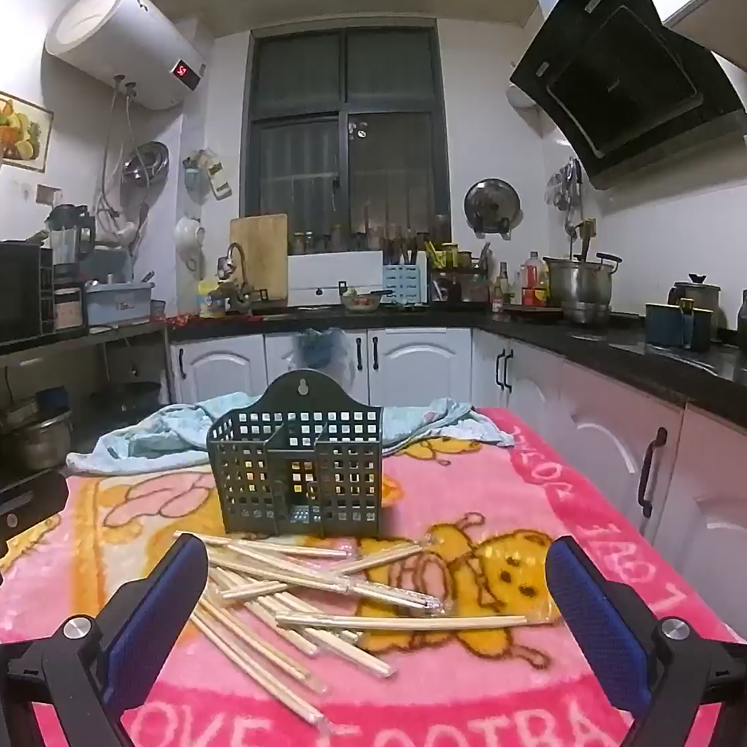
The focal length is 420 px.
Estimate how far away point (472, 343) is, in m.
1.58
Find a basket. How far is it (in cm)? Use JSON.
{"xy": [297, 458], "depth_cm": 39.7}
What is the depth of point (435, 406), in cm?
82.9
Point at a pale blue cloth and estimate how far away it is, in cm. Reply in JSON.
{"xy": [169, 440], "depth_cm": 64.0}
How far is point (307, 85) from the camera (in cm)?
183.1
